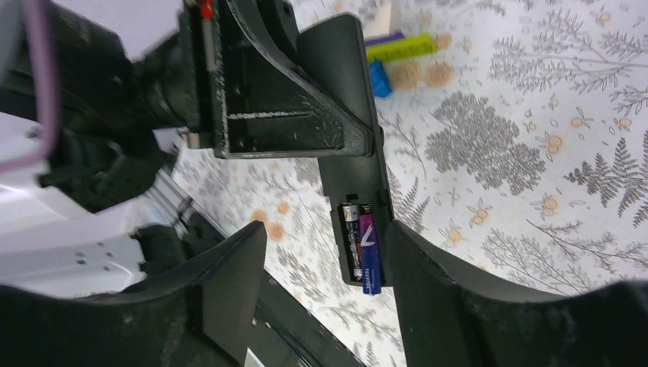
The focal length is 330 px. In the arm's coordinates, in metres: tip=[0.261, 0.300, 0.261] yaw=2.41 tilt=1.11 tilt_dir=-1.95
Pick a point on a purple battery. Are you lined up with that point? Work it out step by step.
Purple battery: at (370, 251)
Spot straight below the gripper: (365, 227)
Offset right in the image ≈ 0.001 m
Offset up in the image ≈ -0.014 m
Image right, in the arm's axes = (cos(yaw), sin(yaw)) = (cos(2.41), sin(2.41)) = (-0.744, 0.668)
Image up, in the arm's axes = (-sin(yaw), cos(yaw)) = (-0.668, -0.744)
Move = offset right · image right + offset up · image up = 0.001 · (-0.744, 0.668) + (-0.014) · (-0.668, -0.744) = (0.009, 0.011) m
Goal = tip + move = (0.261, 0.300) + (0.009, 0.011) = (0.270, 0.311) m
Distance to move = √(0.009² + 0.011²) = 0.014 m
Lined up (within 0.02 m)? 0.014 < 0.02, so yes
